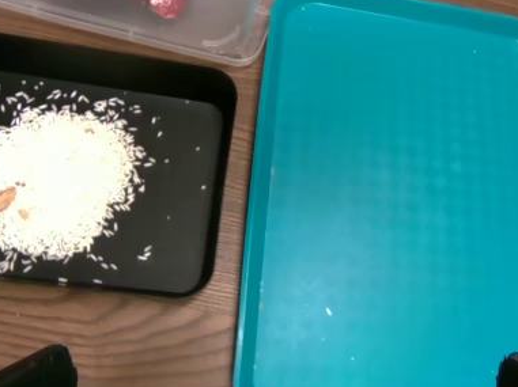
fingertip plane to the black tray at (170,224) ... 239 millimetres
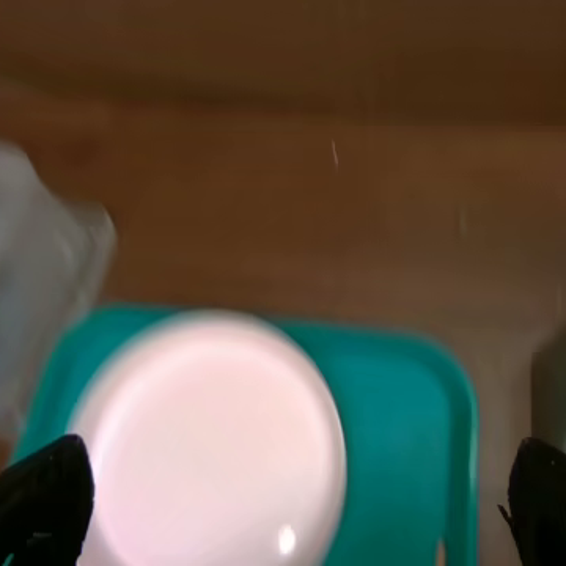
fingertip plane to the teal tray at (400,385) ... 197 millimetres
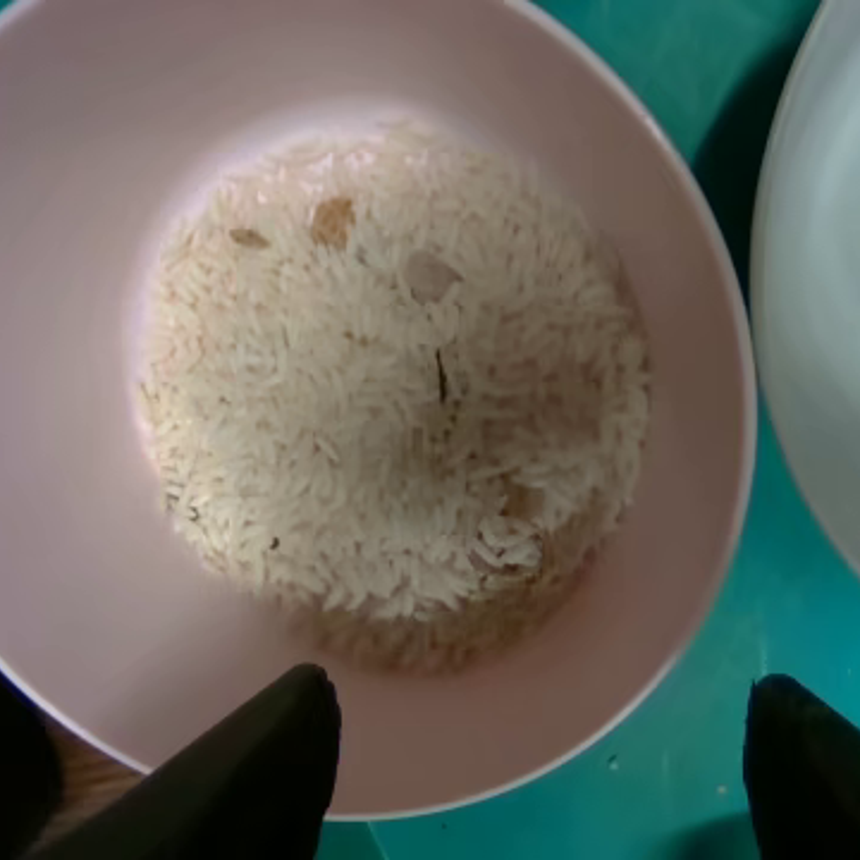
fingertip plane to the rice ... 50 millimetres
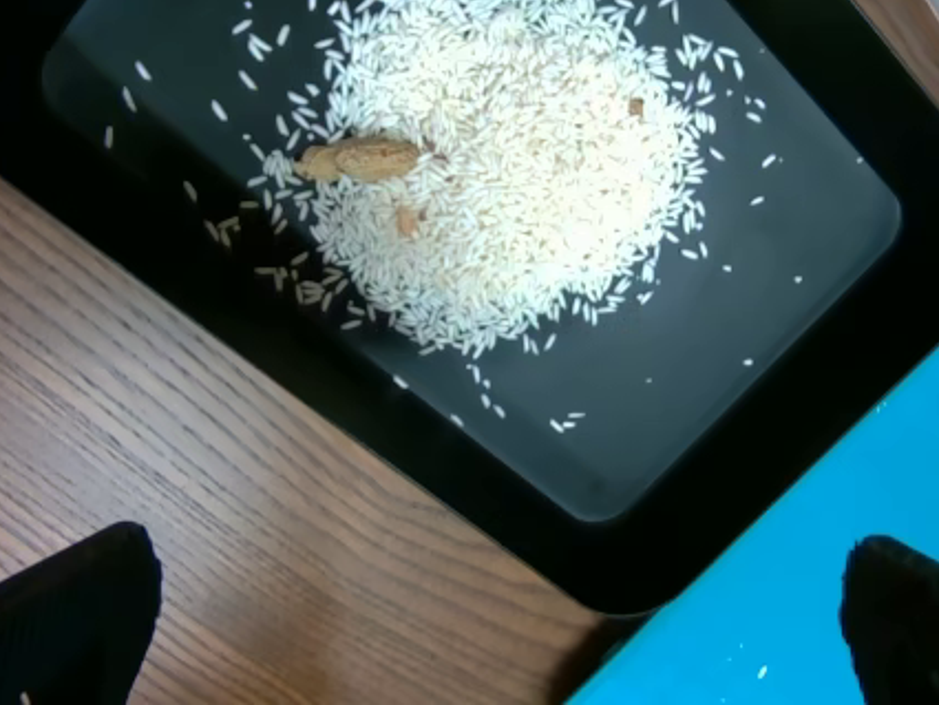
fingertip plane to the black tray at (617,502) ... 143 millimetres
